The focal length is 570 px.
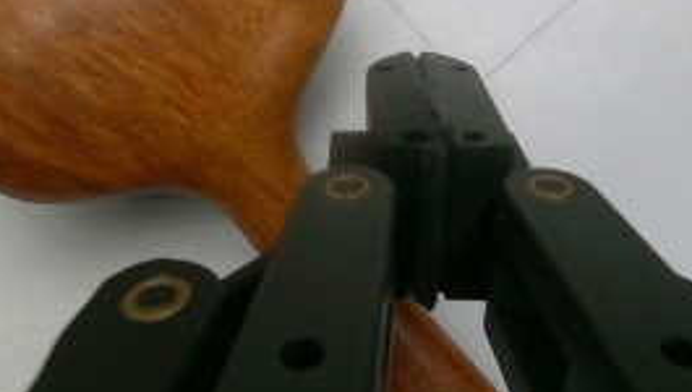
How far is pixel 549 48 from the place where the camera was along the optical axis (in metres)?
0.146

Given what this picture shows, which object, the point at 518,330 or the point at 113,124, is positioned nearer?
the point at 518,330

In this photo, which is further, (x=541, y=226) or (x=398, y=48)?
(x=398, y=48)

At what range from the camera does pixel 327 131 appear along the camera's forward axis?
0.459 feet

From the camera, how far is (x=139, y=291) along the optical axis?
6.6cm

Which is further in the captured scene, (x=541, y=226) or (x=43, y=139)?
(x=43, y=139)

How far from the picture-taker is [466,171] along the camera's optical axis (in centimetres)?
8.3

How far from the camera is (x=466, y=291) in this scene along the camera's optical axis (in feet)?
0.298

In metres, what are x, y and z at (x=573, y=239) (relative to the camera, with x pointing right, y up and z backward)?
(0.028, -0.005, -0.069)

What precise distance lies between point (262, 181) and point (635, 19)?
0.381ft

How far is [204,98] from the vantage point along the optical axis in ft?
0.344

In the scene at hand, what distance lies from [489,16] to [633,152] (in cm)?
5.3

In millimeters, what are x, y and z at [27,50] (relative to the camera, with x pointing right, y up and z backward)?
(-54, 25, -98)

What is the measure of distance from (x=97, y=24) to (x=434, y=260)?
70 millimetres

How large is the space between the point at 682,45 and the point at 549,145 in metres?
0.050

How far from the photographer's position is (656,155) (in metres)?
0.147

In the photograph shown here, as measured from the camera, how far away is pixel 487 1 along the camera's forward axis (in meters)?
0.145

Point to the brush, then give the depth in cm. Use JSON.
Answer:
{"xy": [87, 1], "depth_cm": 9.9}
